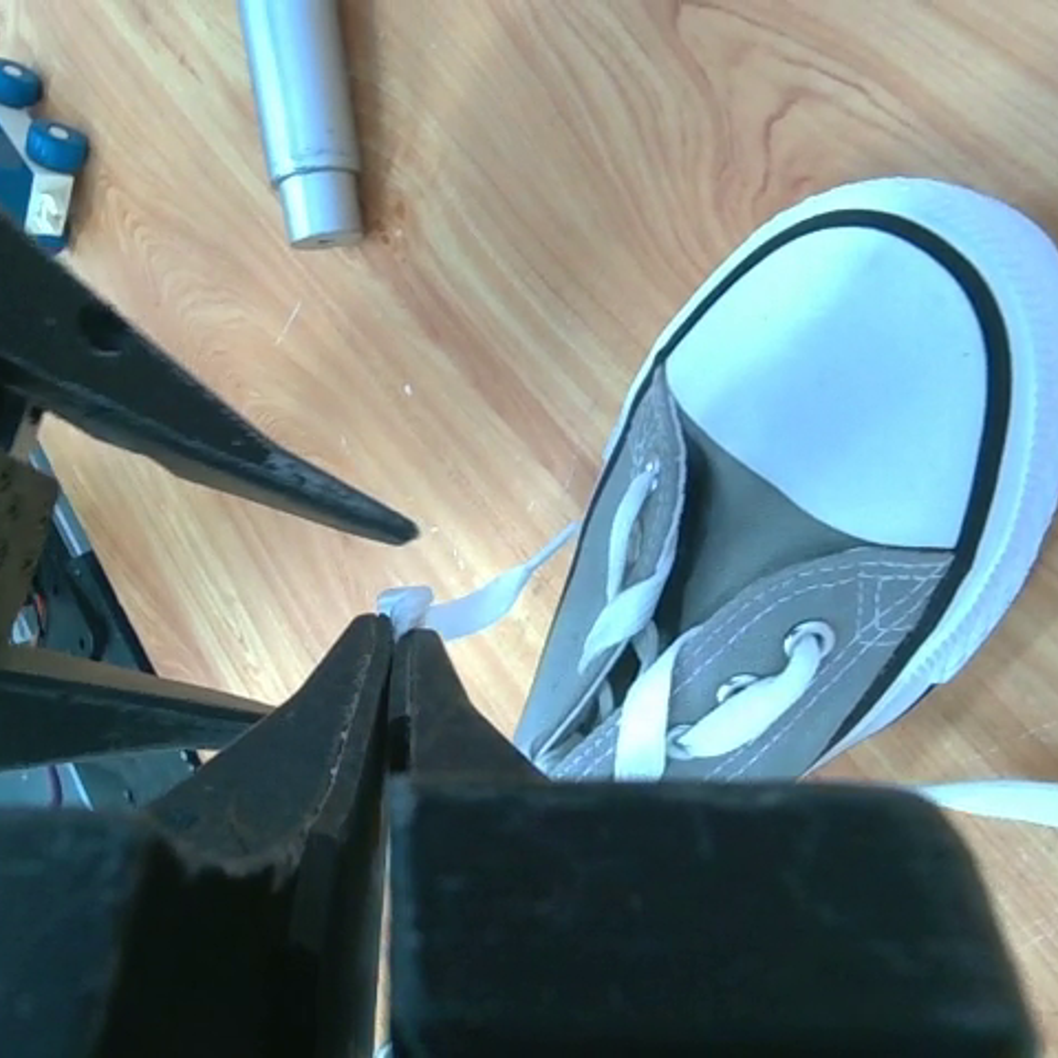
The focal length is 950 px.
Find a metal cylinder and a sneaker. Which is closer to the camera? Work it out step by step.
Metal cylinder: at (322, 164), depth ≈ 30.1 cm
Sneaker: at (816, 523), depth ≈ 17.7 cm
Compare the depths: 17.7 < 30.1
Closer to the camera: sneaker
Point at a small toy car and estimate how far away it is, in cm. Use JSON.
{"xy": [18, 153], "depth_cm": 45.6}
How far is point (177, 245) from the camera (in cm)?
41.5
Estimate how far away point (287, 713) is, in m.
0.105
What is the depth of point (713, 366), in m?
0.191
